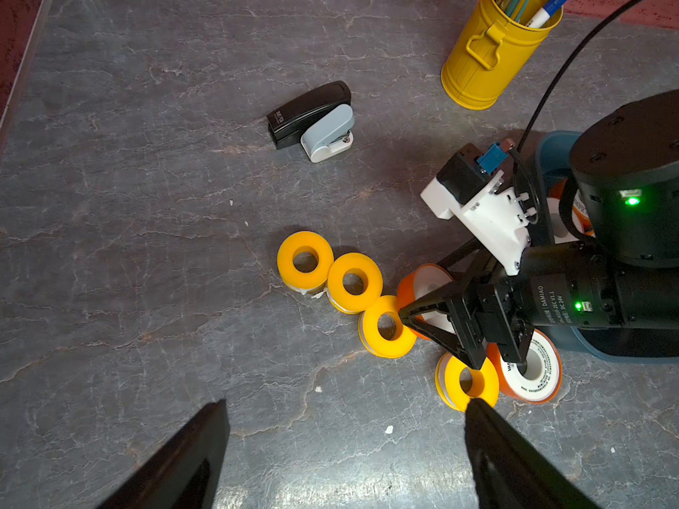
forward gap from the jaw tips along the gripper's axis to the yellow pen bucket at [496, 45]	13in
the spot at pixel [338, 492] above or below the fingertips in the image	Below
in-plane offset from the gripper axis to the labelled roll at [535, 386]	Right 8in, down 6in
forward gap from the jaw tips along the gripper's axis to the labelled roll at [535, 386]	6in
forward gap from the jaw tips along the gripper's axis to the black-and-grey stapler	12in
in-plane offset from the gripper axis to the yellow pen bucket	Right 7in, up 5in
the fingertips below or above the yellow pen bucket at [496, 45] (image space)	Below
